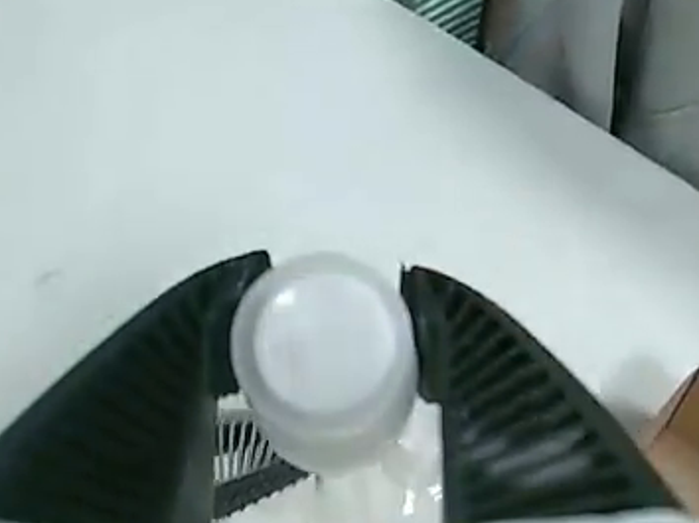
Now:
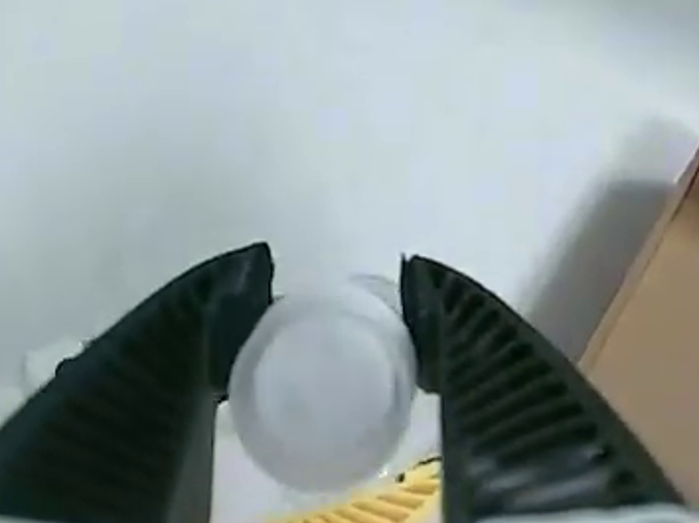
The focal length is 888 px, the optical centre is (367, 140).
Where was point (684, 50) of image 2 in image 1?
[678, 294]
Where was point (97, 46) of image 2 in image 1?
[169, 193]
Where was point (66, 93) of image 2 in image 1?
[134, 230]
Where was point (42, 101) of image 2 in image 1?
[112, 233]
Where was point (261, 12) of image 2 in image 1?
[315, 191]
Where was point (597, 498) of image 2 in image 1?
on the gripper
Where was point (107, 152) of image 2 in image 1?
[160, 289]
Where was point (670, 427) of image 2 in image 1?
out of view
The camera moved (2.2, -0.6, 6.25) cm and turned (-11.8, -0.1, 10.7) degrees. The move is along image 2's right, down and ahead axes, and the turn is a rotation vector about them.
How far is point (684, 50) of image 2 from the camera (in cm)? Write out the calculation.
Match in image 1: (678, 294)
Lens distortion: small
Without the rotation = (678, 294) rotated by (11.8, 0.1, -10.7) degrees = (683, 51)
Parallax in x = 683 - 684 = -1 px, too small to triangulate
Estimated depth ~ 44.6 cm
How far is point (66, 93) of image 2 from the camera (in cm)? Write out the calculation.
Match in image 1: (134, 230)
Lens distortion: small
Without the rotation = (134, 230) rotated by (11.8, 0.1, -10.7) degrees = (140, 89)
Parallax in x = 140 - 66 = 74 px
Pixels from centre = 140 - 367 = -227 px
Depth = (focal length * move right - pixels from centre * move ahead) / parallax = (888 * 2.2 - (-227) * 6.25) / 74 = (1953.6 - (-1418.75)) / 74 = 3372.35 / 74 = 45.6 cm
